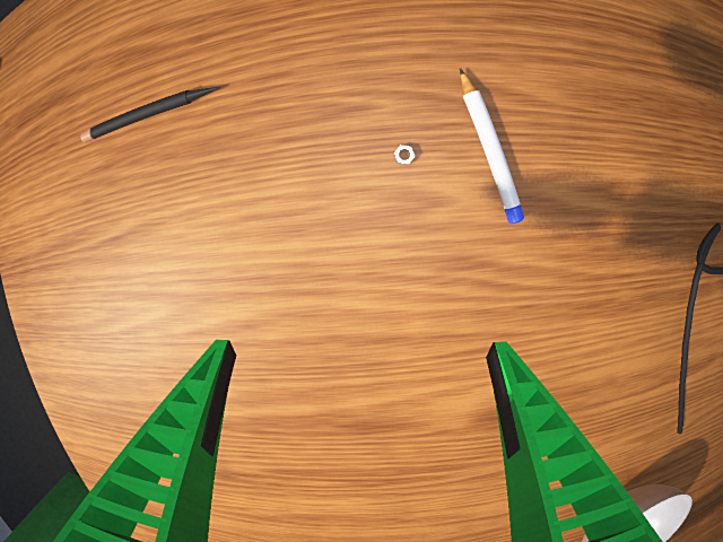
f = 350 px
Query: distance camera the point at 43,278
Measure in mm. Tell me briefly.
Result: 223 mm.
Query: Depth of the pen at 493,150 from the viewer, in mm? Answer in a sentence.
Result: The camera is 176 mm from the pen at 493,150.
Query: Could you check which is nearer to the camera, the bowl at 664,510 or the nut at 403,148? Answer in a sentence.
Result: The closer one is the nut.
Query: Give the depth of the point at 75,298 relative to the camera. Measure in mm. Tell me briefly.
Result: Approximately 224 mm.
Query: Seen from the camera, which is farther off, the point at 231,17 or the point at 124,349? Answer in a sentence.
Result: The point at 124,349, it's more distant.
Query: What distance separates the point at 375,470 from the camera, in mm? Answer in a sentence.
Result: That's 240 mm.
